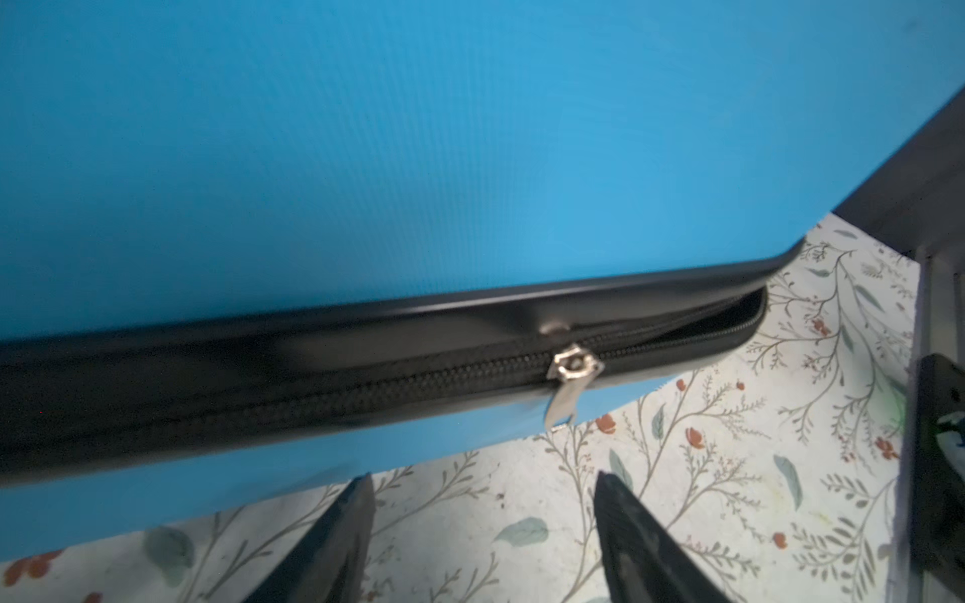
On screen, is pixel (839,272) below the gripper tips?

no

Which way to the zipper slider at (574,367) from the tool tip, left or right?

right

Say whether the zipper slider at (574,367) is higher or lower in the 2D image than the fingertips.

higher

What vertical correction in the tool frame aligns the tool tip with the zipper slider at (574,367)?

up: 3.7 cm

